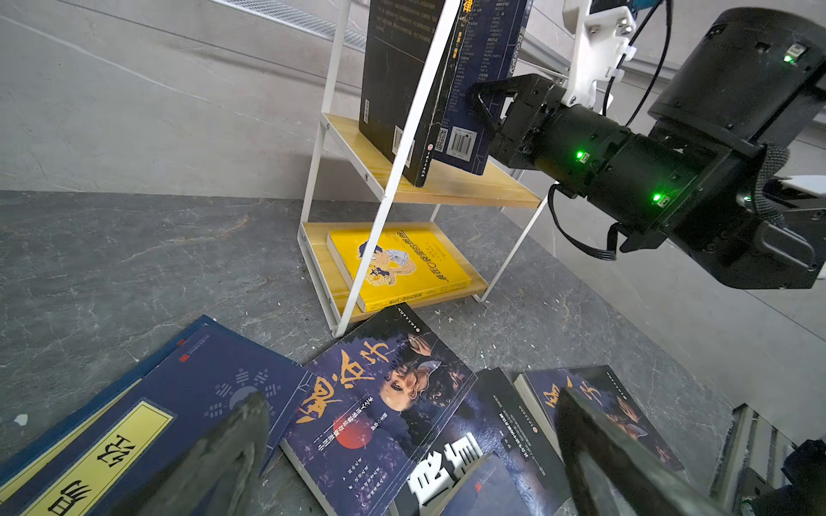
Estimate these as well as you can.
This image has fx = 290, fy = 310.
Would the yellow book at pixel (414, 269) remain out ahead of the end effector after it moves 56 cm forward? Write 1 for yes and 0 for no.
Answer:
0
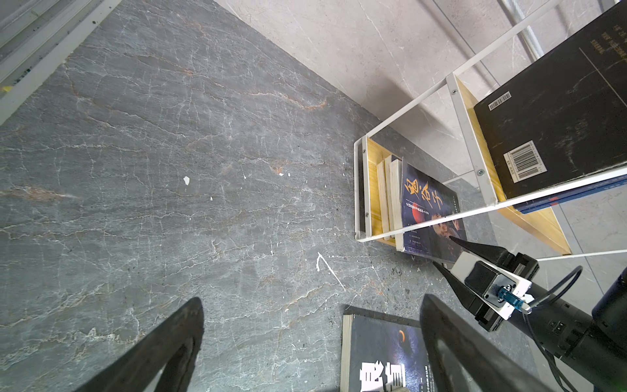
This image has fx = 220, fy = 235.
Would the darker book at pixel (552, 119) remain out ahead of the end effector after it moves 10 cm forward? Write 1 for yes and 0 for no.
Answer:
1
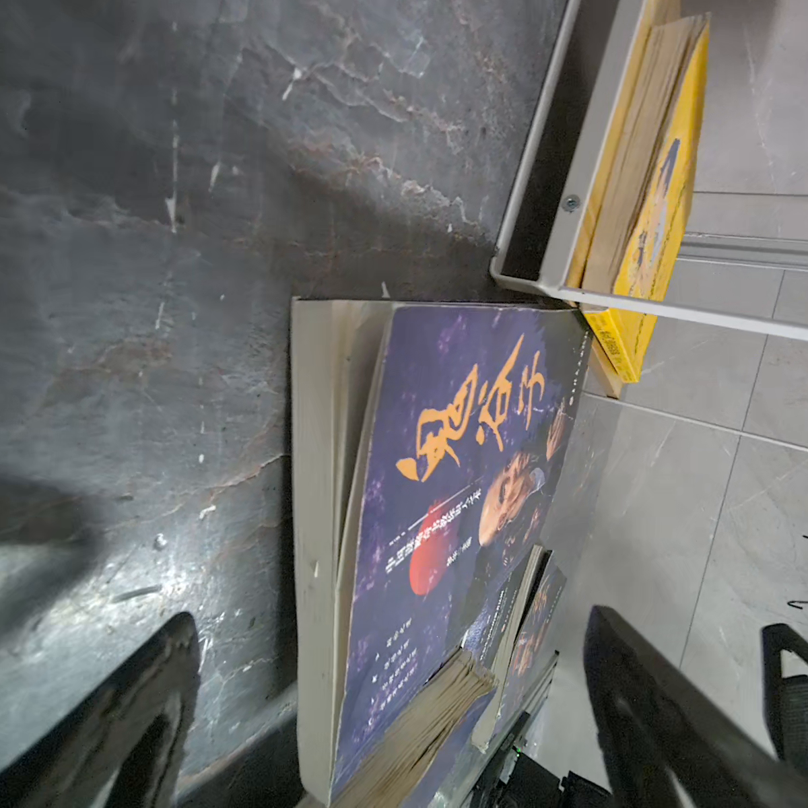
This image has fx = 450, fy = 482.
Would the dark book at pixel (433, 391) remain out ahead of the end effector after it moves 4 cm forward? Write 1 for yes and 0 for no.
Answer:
1
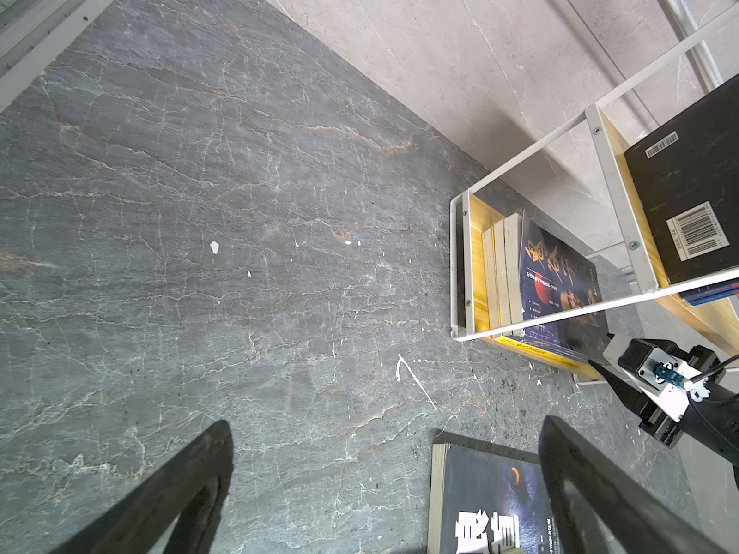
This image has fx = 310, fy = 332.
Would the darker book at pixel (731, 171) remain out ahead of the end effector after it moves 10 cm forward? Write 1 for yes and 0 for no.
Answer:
1
